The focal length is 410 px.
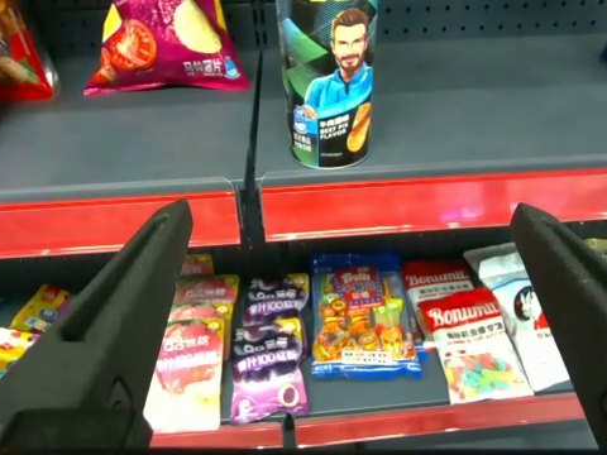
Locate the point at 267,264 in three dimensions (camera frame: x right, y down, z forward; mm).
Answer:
(-65, 71, 767)

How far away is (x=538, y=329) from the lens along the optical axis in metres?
0.62

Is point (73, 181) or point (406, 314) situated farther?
point (406, 314)

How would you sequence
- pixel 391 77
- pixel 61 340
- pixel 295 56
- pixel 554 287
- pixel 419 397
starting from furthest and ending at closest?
pixel 419 397 > pixel 391 77 > pixel 295 56 > pixel 554 287 > pixel 61 340

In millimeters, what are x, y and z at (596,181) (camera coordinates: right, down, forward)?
(219, -34, 295)

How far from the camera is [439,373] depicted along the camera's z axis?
24.00 inches

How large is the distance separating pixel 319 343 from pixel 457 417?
9.01 inches

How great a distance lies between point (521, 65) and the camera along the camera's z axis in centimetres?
45.4

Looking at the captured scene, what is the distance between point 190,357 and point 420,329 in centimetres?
36.2

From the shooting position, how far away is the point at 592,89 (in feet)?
1.30

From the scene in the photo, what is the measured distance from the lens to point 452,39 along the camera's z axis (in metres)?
0.53

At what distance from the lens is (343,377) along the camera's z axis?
1.992 ft

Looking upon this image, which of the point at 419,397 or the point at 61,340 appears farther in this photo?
the point at 419,397

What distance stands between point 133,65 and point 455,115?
1.030ft

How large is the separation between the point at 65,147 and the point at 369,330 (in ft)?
1.55

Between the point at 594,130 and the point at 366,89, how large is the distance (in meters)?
0.21

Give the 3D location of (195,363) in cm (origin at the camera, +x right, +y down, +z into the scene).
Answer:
(-16.0, 20.4, 61.9)

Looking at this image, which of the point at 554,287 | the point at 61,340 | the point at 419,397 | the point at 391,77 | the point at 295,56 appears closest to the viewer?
the point at 61,340

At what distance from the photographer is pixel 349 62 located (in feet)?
0.85

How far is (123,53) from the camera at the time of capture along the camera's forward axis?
0.41 m

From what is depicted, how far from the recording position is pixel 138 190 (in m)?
0.30

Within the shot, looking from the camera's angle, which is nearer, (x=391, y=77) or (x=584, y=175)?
(x=584, y=175)

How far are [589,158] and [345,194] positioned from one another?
18.6 cm
